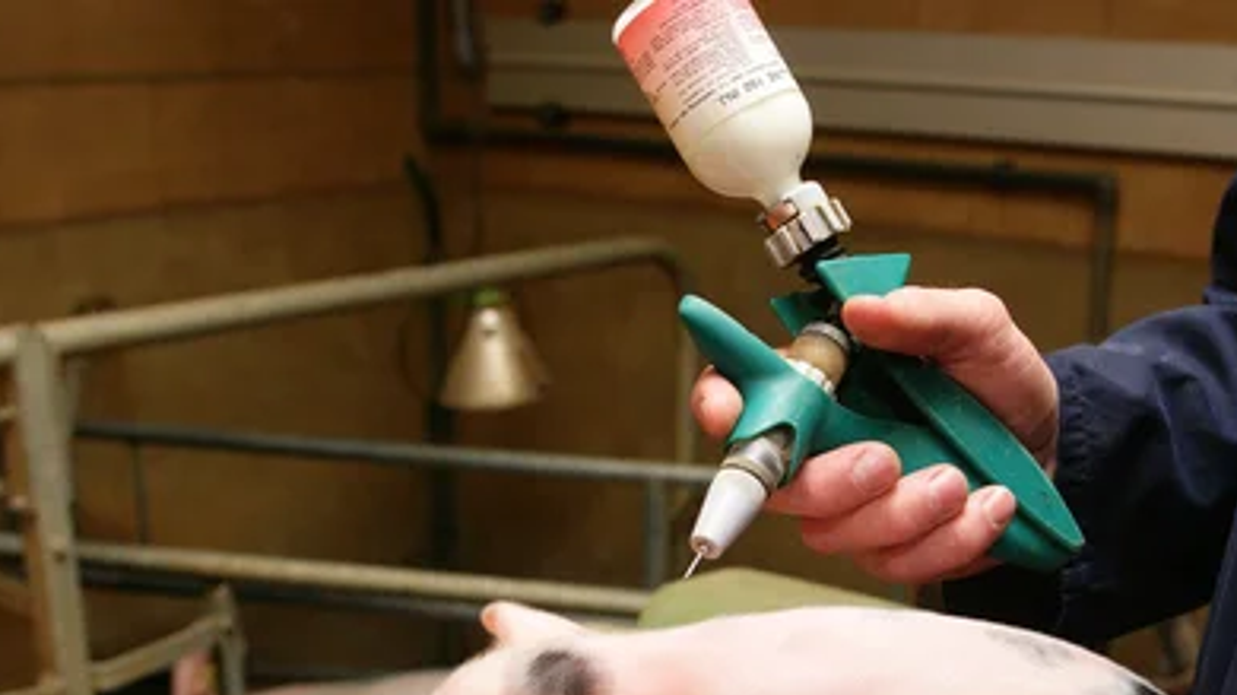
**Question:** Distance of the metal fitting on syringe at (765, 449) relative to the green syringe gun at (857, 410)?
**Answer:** 8.6 centimeters.

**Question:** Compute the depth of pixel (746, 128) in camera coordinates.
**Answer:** 86.1 centimeters.

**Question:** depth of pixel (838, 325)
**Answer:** 91.3 centimeters.

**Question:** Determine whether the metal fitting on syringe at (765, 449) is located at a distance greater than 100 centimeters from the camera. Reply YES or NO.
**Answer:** NO.

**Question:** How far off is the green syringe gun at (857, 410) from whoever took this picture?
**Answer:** 93.4 centimeters.

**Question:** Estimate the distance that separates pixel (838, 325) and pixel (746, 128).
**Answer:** 8.9 centimeters.

